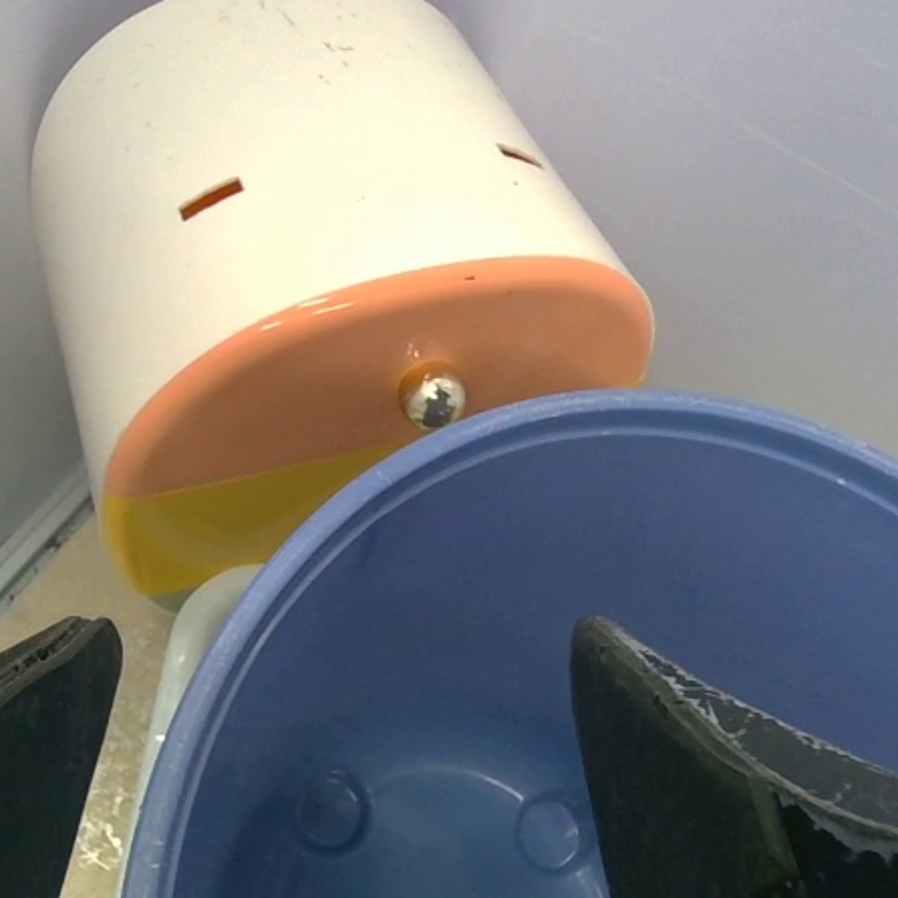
the blue bucket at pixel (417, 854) offset left or right of the gripper: 1 inch right
the white cylinder at pixel (317, 226) left-right relation to gripper: left
the white cylinder at pixel (317, 226) distance along gripper axis: 6 inches
